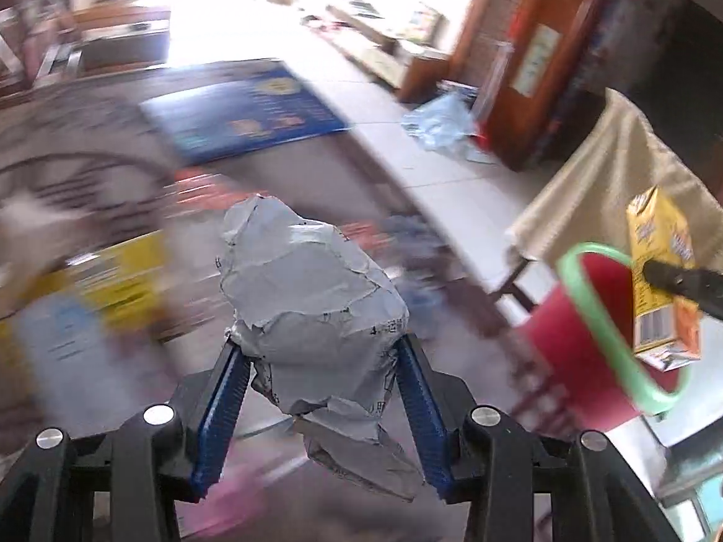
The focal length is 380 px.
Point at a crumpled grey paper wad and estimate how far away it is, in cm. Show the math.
Pixel: (311, 292)
Edges: (252, 360), (401, 338)
Size in pixels = sqrt((401 - 252)^2 + (360 - 338)^2) = 151 px
Real size ≈ 4.3 cm
Distance from the camera = focal length * real size / size in pixels = 380 * 4.3 / 151 = 10.8 cm
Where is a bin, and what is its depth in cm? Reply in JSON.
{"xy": [590, 335], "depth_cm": 30.2}
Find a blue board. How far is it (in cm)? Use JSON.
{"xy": [243, 118], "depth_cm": 48.4}
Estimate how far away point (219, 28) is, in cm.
284.4
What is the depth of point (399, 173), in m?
1.868
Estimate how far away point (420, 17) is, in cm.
247.0
